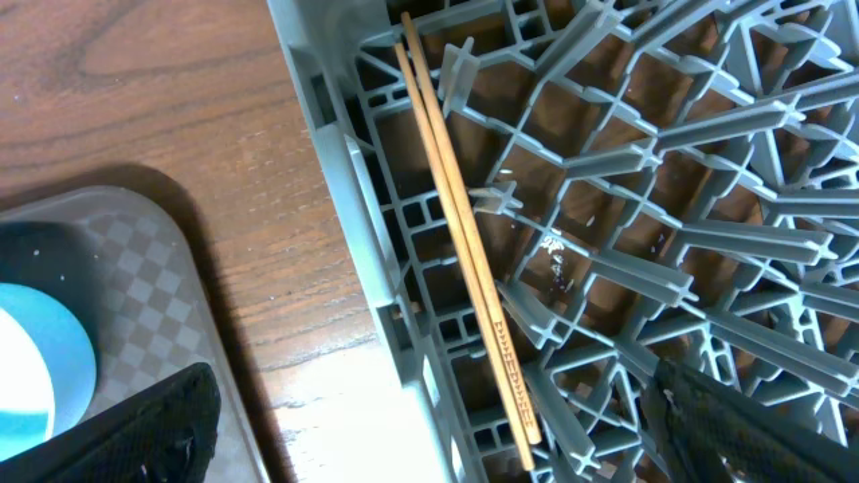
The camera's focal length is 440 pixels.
[INFO] the light blue bowl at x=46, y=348 offset from gripper (L/R): Left 19.1 centimetres.
[INFO] TCP advance needed to reach the light blue bowl: 10.1 centimetres.
